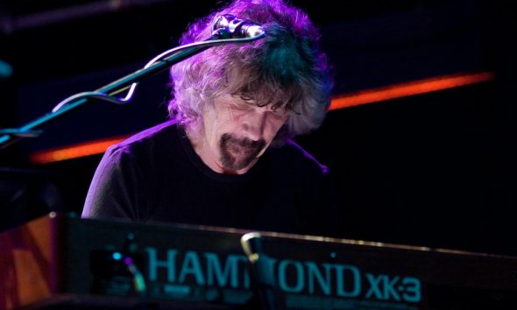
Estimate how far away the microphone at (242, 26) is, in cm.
391.4
